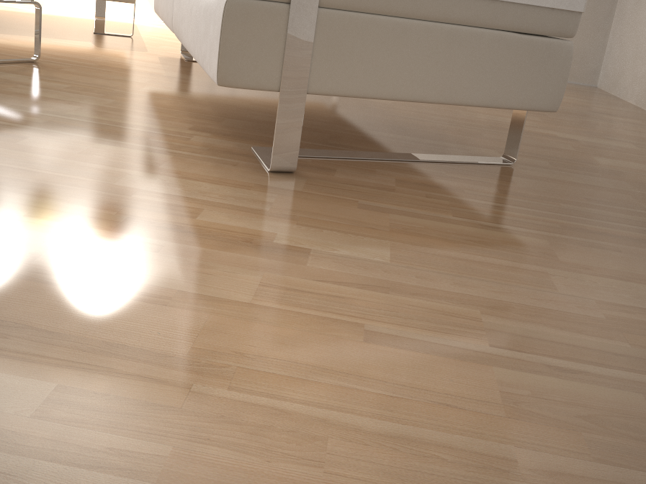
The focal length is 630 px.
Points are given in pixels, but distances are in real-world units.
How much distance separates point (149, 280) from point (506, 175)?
3.58ft

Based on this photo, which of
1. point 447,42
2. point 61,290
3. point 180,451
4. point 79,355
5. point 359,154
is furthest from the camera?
point 359,154

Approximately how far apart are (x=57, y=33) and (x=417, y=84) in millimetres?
2303

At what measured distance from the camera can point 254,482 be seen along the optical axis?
1.95 feet

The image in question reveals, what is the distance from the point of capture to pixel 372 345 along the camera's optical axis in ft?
2.69

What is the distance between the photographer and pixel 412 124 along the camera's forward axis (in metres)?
2.12

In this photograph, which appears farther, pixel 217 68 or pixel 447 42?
pixel 447 42

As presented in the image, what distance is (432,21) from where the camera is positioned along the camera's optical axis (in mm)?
1383

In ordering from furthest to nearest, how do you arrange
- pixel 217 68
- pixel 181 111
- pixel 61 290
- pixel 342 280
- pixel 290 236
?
pixel 181 111 → pixel 217 68 → pixel 290 236 → pixel 342 280 → pixel 61 290

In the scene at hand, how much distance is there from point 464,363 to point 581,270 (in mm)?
442

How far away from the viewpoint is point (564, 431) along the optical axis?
721mm

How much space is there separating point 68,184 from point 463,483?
34.5 inches

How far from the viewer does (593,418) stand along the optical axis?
749 millimetres

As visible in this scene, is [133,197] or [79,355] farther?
[133,197]

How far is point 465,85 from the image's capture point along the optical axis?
1.47 m

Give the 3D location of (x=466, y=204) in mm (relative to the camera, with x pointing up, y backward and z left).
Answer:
(83, -1392, -315)

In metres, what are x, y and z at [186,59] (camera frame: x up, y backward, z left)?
(0.82, -2.75, 0.62)

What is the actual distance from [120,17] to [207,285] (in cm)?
380

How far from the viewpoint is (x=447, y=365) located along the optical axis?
2.64ft

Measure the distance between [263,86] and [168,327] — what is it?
2.23 feet

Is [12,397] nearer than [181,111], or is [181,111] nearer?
[12,397]

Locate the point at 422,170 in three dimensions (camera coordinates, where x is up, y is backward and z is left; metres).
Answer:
(0.18, -1.60, -0.25)

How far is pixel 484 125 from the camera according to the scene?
2.28m
